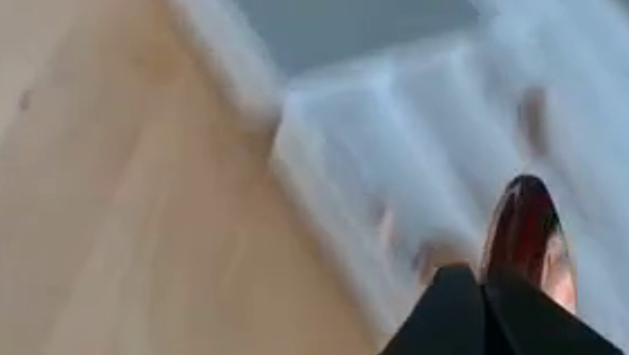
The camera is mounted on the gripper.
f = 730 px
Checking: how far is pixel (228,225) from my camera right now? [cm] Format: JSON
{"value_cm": 32.1}
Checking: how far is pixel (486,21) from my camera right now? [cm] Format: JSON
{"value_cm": 47.2}
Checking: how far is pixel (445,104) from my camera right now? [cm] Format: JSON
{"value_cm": 38.8}
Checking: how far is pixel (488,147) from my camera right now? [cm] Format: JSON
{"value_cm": 38.5}
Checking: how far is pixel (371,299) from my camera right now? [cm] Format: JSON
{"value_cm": 32.1}
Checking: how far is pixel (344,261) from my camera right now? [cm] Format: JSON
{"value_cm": 32.7}
